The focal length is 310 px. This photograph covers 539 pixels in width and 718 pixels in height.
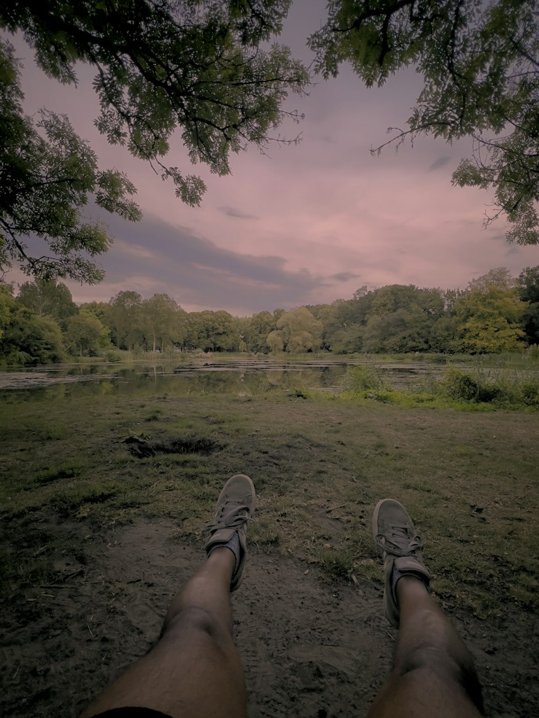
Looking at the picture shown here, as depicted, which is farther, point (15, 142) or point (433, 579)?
point (15, 142)

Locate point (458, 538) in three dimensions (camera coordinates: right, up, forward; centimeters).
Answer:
(164, -158, 248)

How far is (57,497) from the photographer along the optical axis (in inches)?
123

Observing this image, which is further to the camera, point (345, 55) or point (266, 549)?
point (345, 55)

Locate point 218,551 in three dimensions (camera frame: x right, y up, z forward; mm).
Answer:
(-355, -1358, 2017)

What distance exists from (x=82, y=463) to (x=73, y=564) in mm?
2193

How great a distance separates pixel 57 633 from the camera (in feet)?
5.17

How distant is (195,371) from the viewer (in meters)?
24.0

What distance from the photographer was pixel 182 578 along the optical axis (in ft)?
6.76

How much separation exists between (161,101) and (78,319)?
162 ft

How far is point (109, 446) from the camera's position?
16.0 feet

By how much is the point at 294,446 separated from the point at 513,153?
777 centimetres

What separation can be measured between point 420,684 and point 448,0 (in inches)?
310

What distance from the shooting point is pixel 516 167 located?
7.06 meters

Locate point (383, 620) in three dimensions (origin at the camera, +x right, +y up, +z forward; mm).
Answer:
(696, -1606, 1704)

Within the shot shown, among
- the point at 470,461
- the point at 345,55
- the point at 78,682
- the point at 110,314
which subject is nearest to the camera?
the point at 78,682

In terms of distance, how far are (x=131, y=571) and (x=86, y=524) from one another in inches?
35.1

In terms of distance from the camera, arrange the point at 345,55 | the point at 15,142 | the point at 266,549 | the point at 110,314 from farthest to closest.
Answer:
1. the point at 110,314
2. the point at 15,142
3. the point at 345,55
4. the point at 266,549

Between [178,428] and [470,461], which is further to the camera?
[178,428]

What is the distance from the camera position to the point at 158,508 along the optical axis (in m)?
2.98

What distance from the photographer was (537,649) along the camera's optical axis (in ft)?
4.85

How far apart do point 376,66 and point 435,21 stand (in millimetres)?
936

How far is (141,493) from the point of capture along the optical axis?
328 centimetres
